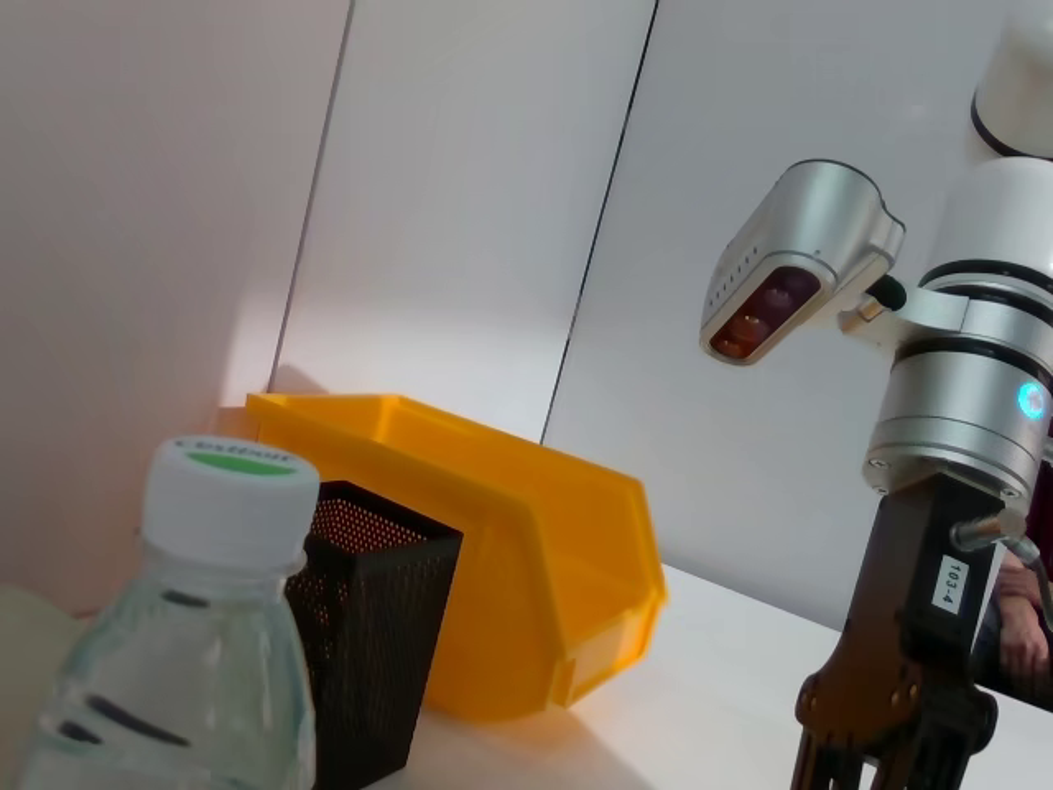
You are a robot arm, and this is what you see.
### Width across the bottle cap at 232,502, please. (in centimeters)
approximately 3.0 centimeters

